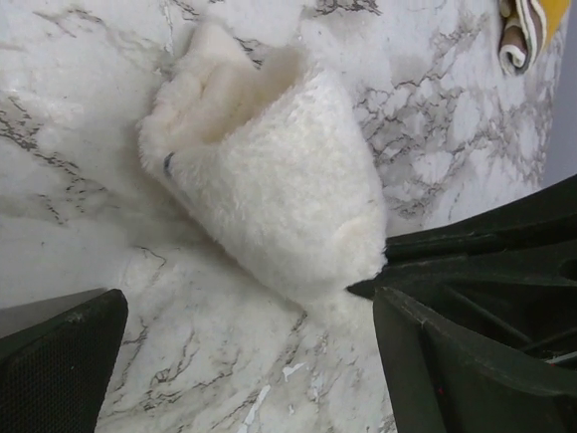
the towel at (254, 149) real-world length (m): 0.108
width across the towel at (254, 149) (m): 0.061
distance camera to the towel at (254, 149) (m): 0.121
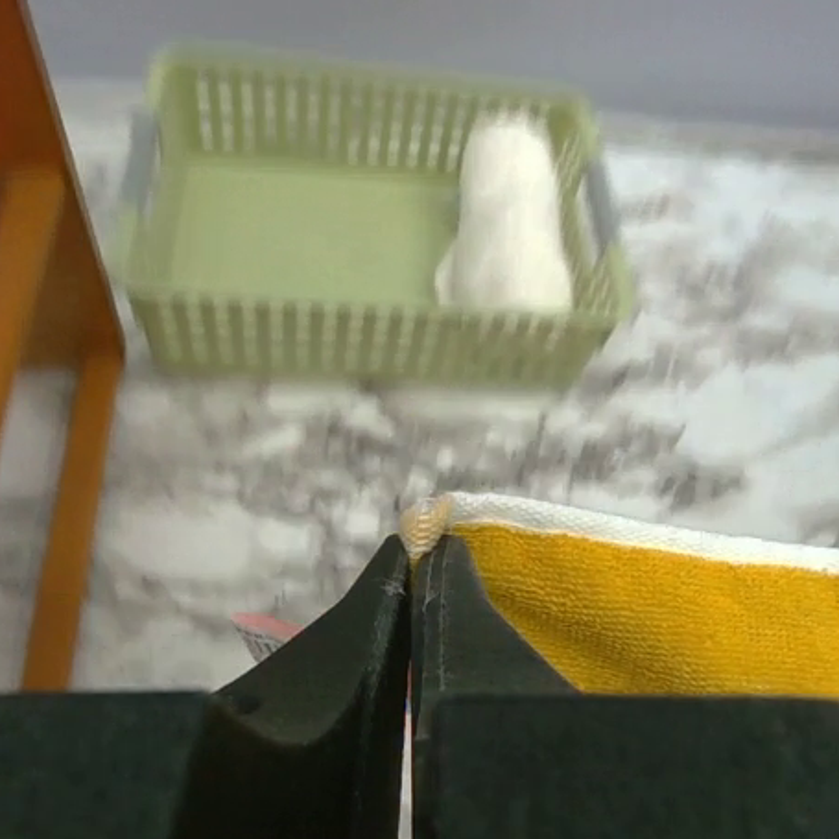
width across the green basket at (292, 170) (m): 0.292
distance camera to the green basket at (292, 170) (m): 0.591
